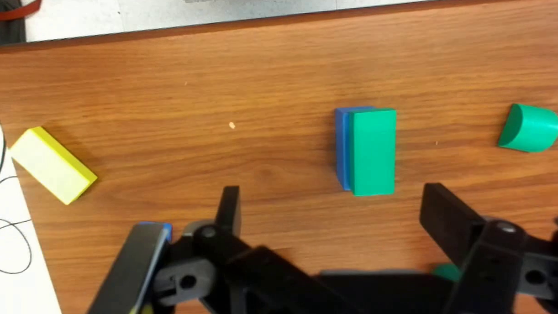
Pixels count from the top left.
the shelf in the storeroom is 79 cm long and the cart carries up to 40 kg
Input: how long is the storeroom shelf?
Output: the storeroom shelf is 79 cm long.
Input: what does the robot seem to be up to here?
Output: picking up or stacking blocks
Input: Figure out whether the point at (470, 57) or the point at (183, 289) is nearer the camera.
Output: the point at (183, 289)
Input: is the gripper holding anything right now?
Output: nothing, it looks open and empty
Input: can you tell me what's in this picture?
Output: an open black gripper is over a wooden table with colored blocks on it, including a yellow one on the left, a green one right up against a blue one, and a rounded green piece on the right.
